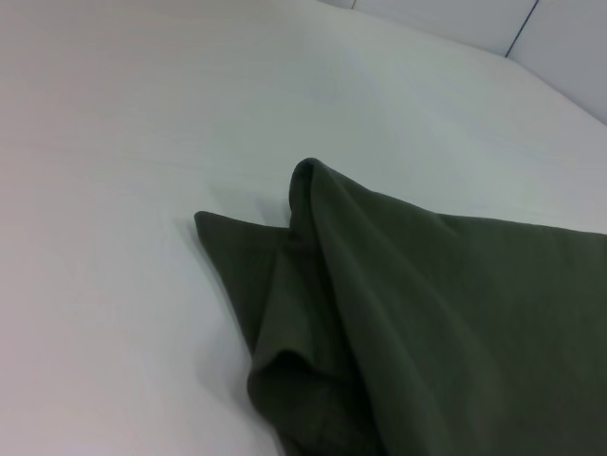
what's the real distance point <129, 113> to point <61, 117>
I need it in millimeters. 50 millimeters
what's the real distance point <504, 325> to point <426, 378>
I need it in millimeters. 99 millimeters
what's the real distance point <121, 307> to point <294, 145>
I need it in millimeters. 238 millimeters
What is the depth value of point <504, 325>, in millimeters? Estimated at 349 millimeters.
Let me know the depth of point <426, 378>. I need it in millimeters. Somewhere near 273 millimeters.
Does point <61, 117> sit beyond the 590 millimeters mark from the camera? Answer yes or no. No.
